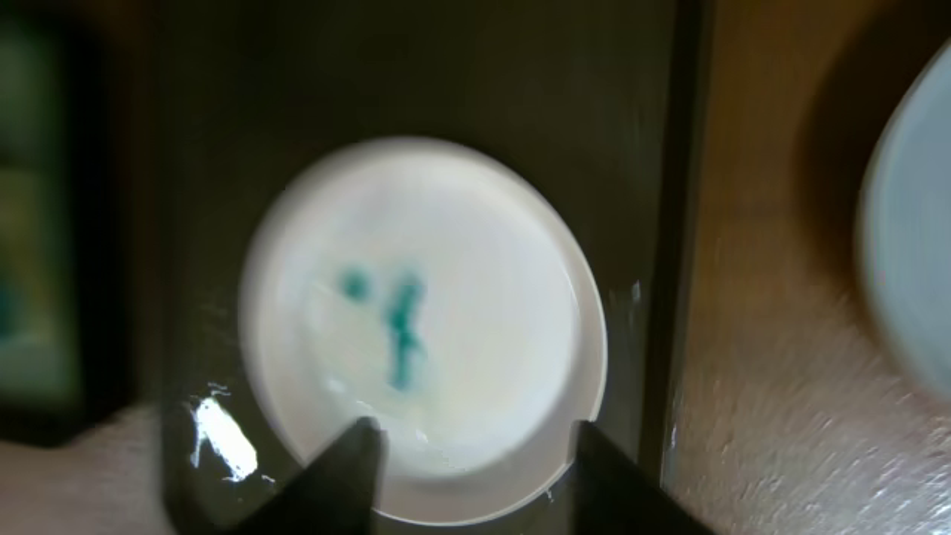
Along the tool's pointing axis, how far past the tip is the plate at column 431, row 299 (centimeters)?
The plate at column 431, row 299 is 14.3 centimeters ahead.

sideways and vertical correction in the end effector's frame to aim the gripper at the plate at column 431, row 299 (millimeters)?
It's 21 millimeters left and 46 millimeters down in the gripper's frame.

